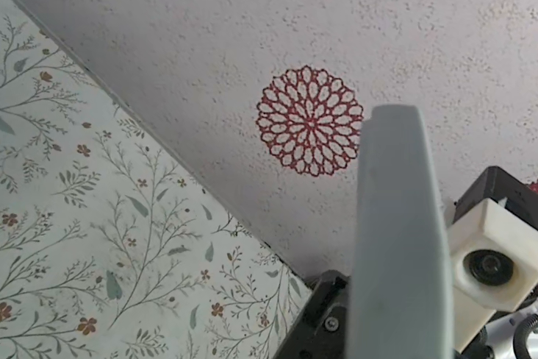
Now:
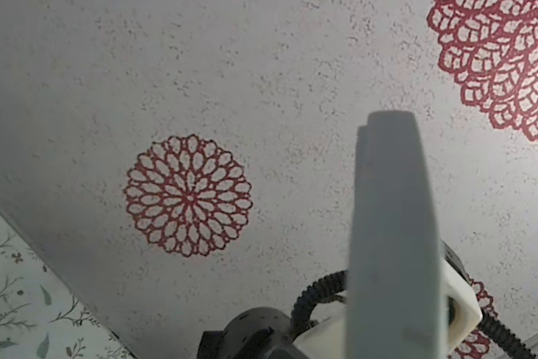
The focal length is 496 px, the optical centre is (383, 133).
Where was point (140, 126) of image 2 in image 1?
[261, 63]
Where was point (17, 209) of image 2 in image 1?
[180, 144]
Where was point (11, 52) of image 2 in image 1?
[153, 11]
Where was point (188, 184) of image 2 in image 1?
[308, 111]
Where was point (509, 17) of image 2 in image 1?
out of view
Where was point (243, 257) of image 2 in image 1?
hidden
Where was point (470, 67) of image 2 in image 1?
out of view
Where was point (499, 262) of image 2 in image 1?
out of view
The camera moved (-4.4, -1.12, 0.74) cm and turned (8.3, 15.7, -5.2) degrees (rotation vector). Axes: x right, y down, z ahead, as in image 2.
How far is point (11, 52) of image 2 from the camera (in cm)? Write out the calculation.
Same point in image 1: (153, 11)
Lens distortion: small, but non-square pixels can throw off triangulation
Depth ≈ 61.7 cm
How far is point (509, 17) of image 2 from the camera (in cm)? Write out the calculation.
Same point in image 1: out of view, so can't triangulate
Depth ≈ 67.6 cm
